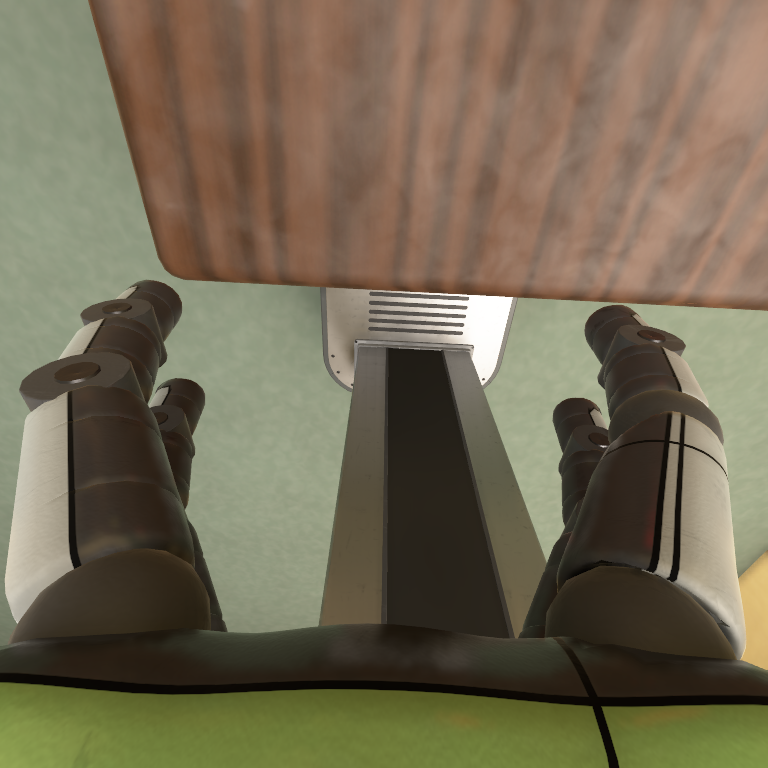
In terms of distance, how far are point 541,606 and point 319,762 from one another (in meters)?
0.071

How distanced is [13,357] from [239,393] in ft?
2.431

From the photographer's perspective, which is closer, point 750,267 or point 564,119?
point 564,119

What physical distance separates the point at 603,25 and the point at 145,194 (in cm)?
34.3

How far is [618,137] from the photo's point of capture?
10.84 inches

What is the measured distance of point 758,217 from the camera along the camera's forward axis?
30.4 cm

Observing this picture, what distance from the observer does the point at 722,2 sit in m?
0.236

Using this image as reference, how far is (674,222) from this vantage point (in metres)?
0.307

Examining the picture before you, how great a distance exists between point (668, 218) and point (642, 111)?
0.084 metres

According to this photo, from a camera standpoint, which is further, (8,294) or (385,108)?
(8,294)

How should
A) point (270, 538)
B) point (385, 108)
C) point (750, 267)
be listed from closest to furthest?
point (385, 108)
point (750, 267)
point (270, 538)

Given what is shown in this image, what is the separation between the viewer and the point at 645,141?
27.7 cm

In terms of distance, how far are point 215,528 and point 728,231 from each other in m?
1.970

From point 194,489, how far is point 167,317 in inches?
68.71

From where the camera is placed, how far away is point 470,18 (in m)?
0.242

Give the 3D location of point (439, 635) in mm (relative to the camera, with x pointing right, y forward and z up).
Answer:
(6, 38, -25)

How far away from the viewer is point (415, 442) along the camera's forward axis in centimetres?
64.9

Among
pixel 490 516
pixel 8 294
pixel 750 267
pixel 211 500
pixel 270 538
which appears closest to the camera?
pixel 750 267

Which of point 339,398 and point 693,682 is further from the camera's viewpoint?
point 339,398

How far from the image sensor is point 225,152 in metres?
0.283

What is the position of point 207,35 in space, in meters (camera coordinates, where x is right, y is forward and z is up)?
(-0.115, 0.248, 0.226)

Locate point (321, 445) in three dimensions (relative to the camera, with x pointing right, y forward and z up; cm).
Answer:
(-24.2, 147.3, -23.8)

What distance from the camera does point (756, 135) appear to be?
0.274 meters
